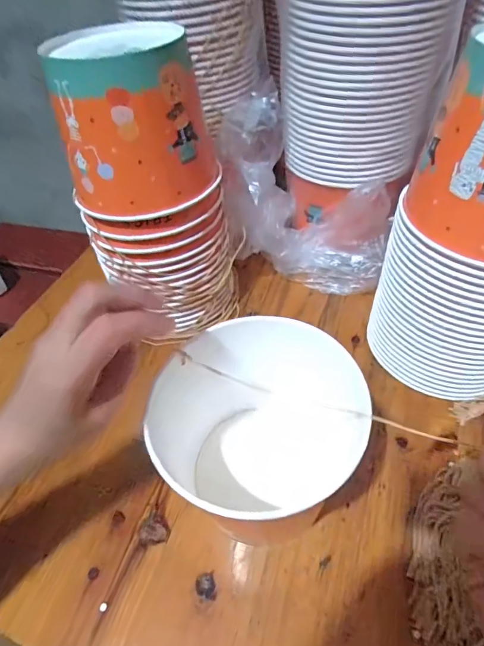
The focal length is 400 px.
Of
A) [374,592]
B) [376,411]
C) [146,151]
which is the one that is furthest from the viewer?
[376,411]

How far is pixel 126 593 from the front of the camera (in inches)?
13.23

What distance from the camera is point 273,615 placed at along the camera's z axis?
321mm

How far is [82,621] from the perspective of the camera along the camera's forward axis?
0.325 m

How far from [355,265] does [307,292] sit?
0.076 m

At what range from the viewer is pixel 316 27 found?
42.7 centimetres

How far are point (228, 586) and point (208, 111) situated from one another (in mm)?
544

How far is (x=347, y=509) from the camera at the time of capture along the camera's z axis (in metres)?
0.369

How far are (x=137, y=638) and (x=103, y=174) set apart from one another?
0.397 meters

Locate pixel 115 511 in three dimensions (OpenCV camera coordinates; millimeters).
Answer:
(-122, 181, 383)

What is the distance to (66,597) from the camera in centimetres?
33.8

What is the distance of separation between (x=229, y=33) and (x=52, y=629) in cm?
62.7

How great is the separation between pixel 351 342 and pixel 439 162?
0.791 feet

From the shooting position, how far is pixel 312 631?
1.020ft

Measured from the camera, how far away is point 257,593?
331mm

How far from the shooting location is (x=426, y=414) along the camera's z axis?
422mm

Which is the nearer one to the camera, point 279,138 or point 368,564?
point 368,564

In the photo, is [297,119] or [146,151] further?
[297,119]

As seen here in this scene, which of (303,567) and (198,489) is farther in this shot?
(198,489)

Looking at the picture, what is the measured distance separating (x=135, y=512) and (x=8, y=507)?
0.420 ft

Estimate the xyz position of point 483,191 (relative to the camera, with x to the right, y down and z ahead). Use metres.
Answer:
(0.175, -0.095, 0.291)

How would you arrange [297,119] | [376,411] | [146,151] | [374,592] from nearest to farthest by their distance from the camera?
[374,592] → [146,151] → [376,411] → [297,119]

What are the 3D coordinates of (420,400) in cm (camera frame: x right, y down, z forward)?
(19.6, 8.5, 43.9)
